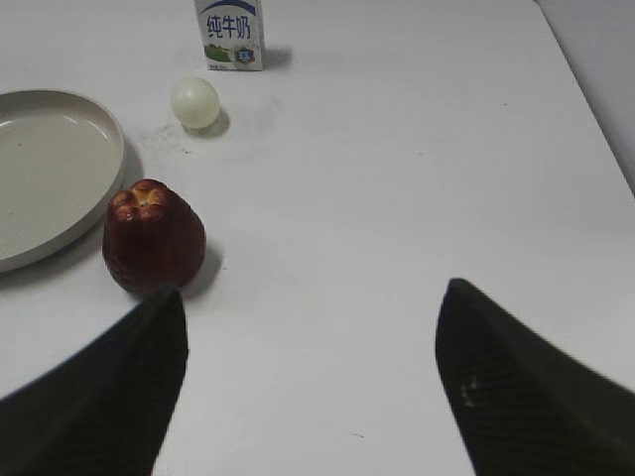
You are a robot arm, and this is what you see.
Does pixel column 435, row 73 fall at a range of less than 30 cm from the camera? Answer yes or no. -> No.
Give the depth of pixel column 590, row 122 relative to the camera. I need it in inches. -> Roughly 20 in.
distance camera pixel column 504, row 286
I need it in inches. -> Roughly 15 in.
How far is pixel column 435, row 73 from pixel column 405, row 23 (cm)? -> Roughly 11 cm.
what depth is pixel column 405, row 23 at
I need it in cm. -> Roughly 64 cm.
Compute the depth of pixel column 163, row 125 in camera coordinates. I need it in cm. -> Roughly 54 cm.
